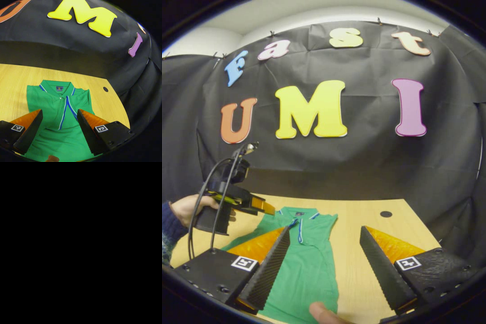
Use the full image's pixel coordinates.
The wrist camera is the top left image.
Query: Give the 3D distance separating the sleeve-folded green shirt at x=59, y=108 and point x=29, y=84. A rough figure will do.
Result: Somewhere around 18 cm.
Query: What's the camera depth reading for the sleeve-folded green shirt at x=59, y=108? A rough figure will do.
Result: I'd estimate 26 cm.
Query: Need depth of point x=67, y=60 from the camera. A rough figure will do.
Result: About 36 cm.
Query: Let me check the distance from point x=50, y=115 to point x=79, y=58. A rough figure will do.
Result: Close to 33 cm.
Query: Is the distance from the camera to point x=50, y=115 smaller than the distance from the camera to point x=108, y=84?
Result: yes
Query: Can you tell if point x=78, y=71 is more than 27 cm away from the camera?
Result: yes
Query: What is the distance between point x=108, y=84 and point x=103, y=94, measured point to point? A rough figure will do.
Result: Just about 18 cm.
